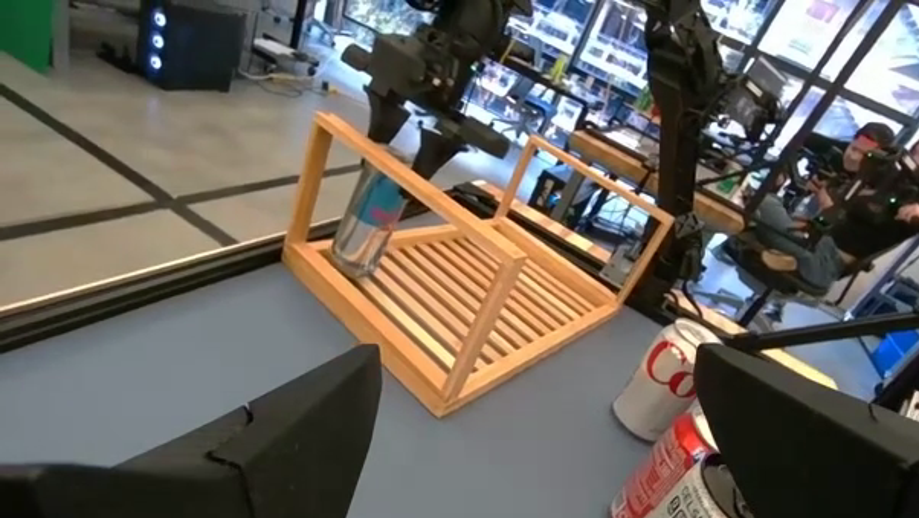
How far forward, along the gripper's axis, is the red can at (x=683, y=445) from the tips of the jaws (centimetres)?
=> 19.0 cm
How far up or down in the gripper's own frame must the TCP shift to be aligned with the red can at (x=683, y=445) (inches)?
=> down 6.8 in
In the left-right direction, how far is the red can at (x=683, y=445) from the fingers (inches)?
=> right 4.8 in
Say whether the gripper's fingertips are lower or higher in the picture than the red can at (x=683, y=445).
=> higher
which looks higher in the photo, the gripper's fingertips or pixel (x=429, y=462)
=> the gripper's fingertips
